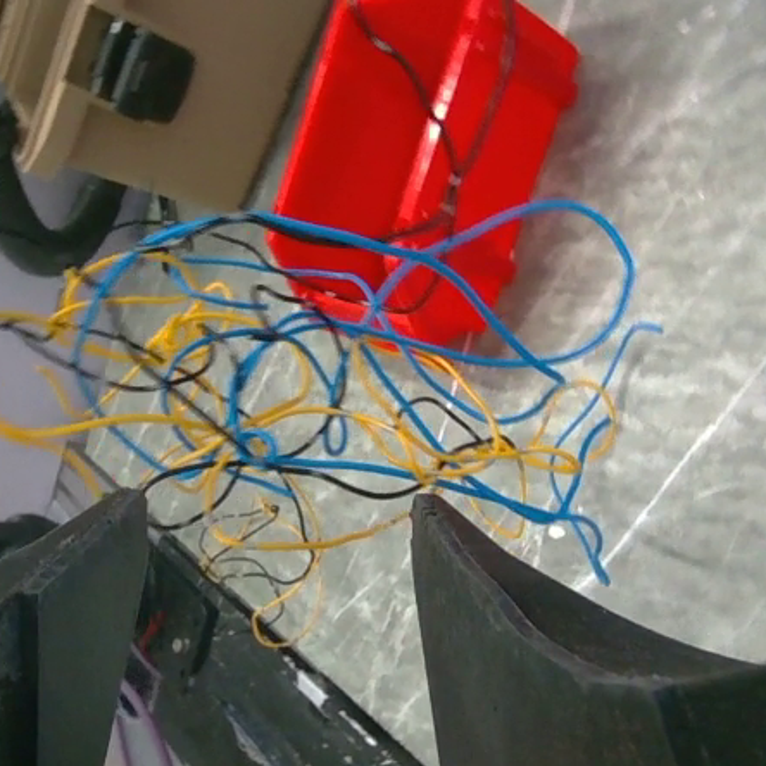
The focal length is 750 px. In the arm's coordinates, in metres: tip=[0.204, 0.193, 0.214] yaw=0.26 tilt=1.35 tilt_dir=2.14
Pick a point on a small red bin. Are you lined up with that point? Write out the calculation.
Small red bin: pixel (364, 182)
Where the gripper would land, going straight down: (756, 573)
Error right in the image ≈ -0.157 m
Error up in the image ≈ 0.237 m
Image right, in the arm's axes = (cos(yaw), sin(yaw)) = (cos(0.26), sin(0.26)) = (0.966, 0.257)
Image up, in the arm's axes = (-sin(yaw), cos(yaw)) = (-0.257, 0.966)
Move = error right · image right + error up · image up = -0.157 · (0.966, 0.257) + 0.237 · (-0.257, 0.966) = (-0.213, 0.189) m
New position = tip + move = (0.204, 0.193) + (-0.213, 0.189) = (-0.009, 0.382) m
Distance to move = √((-0.213)² + 0.189²) = 0.285 m
Lined up (within 0.02 m)? 0.285 ≥ 0.02, so no
